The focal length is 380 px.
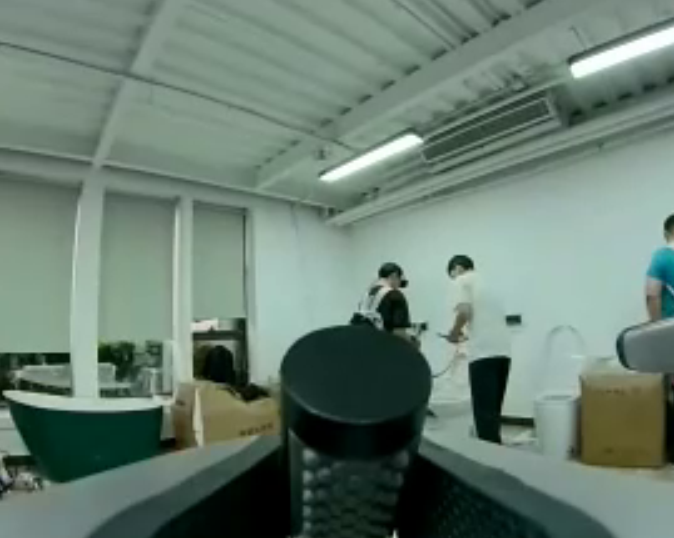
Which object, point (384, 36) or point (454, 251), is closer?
point (384, 36)

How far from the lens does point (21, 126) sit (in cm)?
248.7

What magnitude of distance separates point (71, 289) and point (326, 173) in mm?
2584

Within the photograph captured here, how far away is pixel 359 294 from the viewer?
5050 millimetres

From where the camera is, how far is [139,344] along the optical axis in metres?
3.408

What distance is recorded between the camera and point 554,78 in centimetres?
231.8

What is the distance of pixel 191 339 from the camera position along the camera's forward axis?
362.1 centimetres

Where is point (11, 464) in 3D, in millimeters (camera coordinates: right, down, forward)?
(-2602, 1601, 2301)

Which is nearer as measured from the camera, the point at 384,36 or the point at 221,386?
the point at 384,36

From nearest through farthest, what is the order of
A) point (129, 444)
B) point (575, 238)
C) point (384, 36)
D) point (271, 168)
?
point (384, 36)
point (129, 444)
point (575, 238)
point (271, 168)

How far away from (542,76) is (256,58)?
2047 mm

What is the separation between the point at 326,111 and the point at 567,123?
82.41 inches

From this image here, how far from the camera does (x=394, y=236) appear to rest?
456.0cm

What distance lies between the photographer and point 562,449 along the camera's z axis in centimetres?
233.5

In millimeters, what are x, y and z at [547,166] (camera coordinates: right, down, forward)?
(1979, -954, 3217)

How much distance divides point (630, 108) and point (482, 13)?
1512 mm

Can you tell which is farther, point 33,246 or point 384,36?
point 33,246

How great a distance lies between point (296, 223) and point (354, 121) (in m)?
2.027

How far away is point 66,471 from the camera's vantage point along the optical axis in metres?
2.176

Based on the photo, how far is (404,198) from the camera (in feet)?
13.022

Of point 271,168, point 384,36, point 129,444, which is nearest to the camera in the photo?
point 384,36

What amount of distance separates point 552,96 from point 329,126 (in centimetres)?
185.7

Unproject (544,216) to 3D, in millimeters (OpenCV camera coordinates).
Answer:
(1955, -484, 3278)
